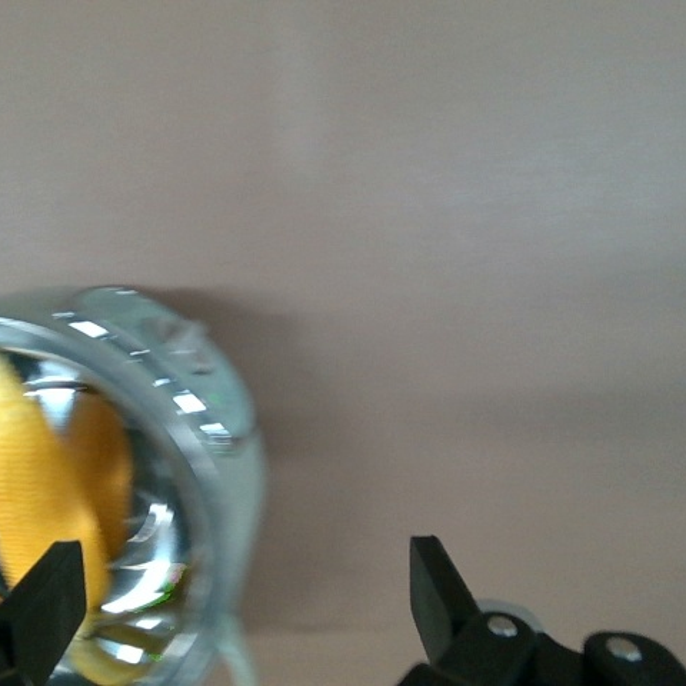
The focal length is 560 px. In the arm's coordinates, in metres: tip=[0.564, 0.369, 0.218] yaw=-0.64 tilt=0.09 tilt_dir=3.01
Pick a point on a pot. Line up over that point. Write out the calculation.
Pot: at (190, 415)
Spot straight below the gripper: (291, 383)
Offset right in the picture ≈ -0.039 m
Offset up in the picture ≈ 0.014 m (measured parallel to the ground, though from here the point appears below the landing spot)
Picture right, in the arm's axes = (cos(yaw), sin(yaw)) = (cos(-0.64), sin(-0.64)) = (0.802, -0.597)
Picture up, in the arm's axes = (-sin(yaw), cos(yaw)) = (0.597, 0.802)
Move = offset right × picture right + offset up × picture up = -0.039 × (0.802, -0.597) + 0.014 × (0.597, 0.802) = (-0.023, 0.035) m
Goal = tip + move = (0.564, 0.369) + (-0.023, 0.035) = (0.541, 0.404) m
Distance to move = √((-0.023)² + 0.035²) = 0.042 m
Lined up before the move (within 0.02 m)? 0.042 ≥ 0.02, so no
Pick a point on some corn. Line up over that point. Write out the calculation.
Corn: at (13, 458)
Spot straight below the gripper: (291, 383)
Offset right in the picture ≈ -0.122 m
Offset up in the picture ≈ -0.006 m
Picture right, in the arm's axes = (cos(yaw), sin(yaw)) = (cos(-0.64), sin(-0.64)) = (0.802, -0.597)
Picture up, in the arm's axes = (-sin(yaw), cos(yaw)) = (0.597, 0.802)
Move = offset right × picture right + offset up × picture up = -0.122 × (0.802, -0.597) + (-0.006) × (0.597, 0.802) = (-0.101, 0.068) m
Goal = tip + move = (0.564, 0.369) + (-0.101, 0.068) = (0.463, 0.437) m
Distance to move = √((-0.101)² + 0.068²) = 0.122 m
Lined up before the move (within 0.02 m)? 0.122 ≥ 0.02, so no
